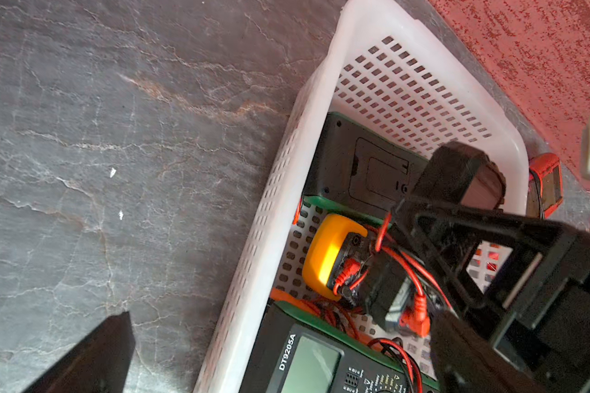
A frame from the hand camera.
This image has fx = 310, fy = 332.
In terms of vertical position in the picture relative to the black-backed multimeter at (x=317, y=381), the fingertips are further up.
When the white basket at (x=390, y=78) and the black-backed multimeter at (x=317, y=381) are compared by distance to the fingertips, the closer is the black-backed multimeter.
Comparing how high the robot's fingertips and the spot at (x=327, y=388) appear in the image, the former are higher.
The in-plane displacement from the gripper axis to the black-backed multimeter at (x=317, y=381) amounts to 0.024 m right and 0.121 m down.
